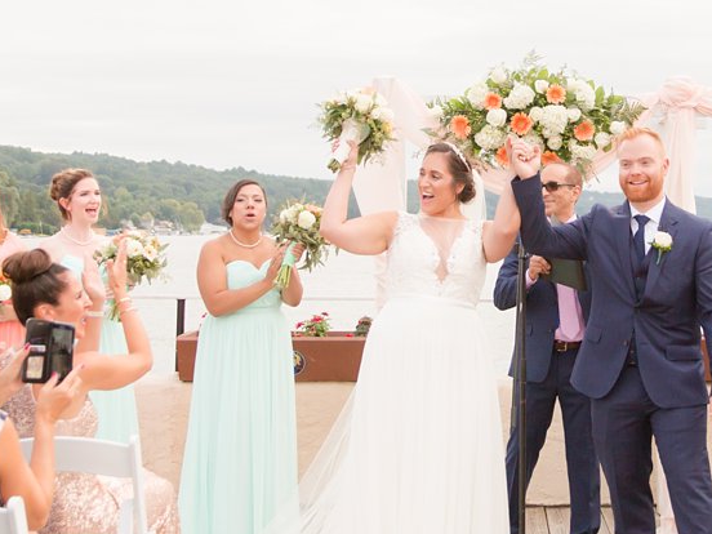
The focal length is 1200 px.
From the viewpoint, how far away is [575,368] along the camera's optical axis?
508 centimetres

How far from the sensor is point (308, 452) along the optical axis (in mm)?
7656

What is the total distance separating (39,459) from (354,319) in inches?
170

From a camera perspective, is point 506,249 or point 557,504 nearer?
point 506,249

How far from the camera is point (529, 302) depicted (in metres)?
5.96

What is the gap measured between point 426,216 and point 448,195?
0.14 metres

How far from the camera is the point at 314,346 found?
25.2ft

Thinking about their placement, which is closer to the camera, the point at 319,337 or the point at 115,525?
the point at 115,525

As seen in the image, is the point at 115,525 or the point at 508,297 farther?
the point at 508,297

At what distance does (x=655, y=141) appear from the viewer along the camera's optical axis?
4940 millimetres

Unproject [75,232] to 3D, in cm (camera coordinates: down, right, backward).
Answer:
(-19, -142, -653)

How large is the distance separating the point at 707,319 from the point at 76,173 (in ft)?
11.4

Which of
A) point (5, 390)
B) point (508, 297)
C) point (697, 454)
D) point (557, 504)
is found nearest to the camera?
point (5, 390)

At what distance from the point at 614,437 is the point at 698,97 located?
2330 mm

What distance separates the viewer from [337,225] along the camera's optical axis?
546cm

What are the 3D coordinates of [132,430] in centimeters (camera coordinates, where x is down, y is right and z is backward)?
(81, -111, -646)

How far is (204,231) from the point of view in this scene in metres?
6.45

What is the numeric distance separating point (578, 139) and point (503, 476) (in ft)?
4.73

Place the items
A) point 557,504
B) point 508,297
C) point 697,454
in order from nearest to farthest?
1. point 697,454
2. point 508,297
3. point 557,504

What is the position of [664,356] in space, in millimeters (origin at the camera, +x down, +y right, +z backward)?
(369, 1257, -4820)

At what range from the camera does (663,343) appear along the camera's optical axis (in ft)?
15.9

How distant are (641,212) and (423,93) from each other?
6.31 feet

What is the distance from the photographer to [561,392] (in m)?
6.03
